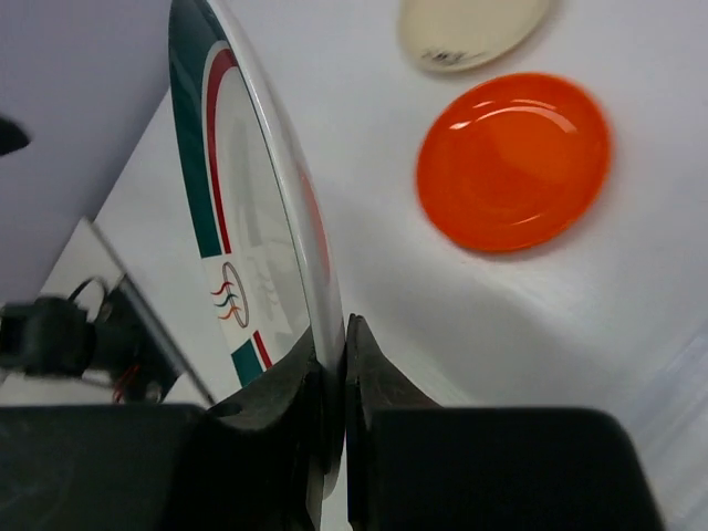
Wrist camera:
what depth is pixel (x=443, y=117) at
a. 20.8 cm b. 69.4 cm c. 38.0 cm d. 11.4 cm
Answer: c.
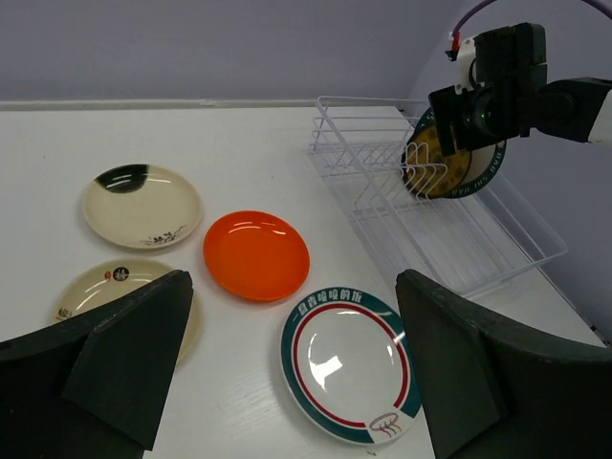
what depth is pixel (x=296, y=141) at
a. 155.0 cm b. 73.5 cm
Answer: b.
